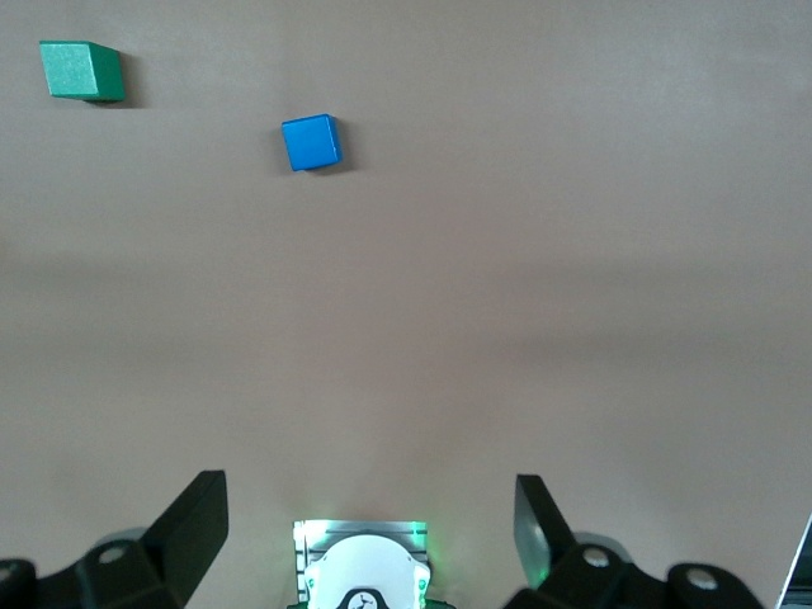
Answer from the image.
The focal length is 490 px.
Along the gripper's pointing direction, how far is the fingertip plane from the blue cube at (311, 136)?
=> Still 36.7 cm.
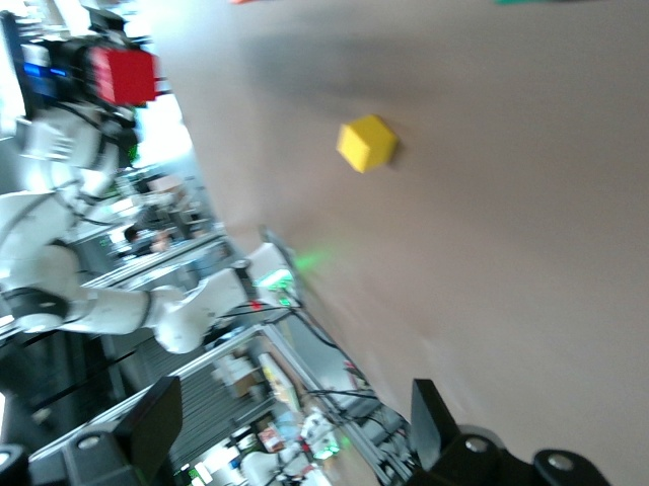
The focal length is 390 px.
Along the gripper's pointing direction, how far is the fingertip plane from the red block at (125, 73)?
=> Still 30.4 cm.
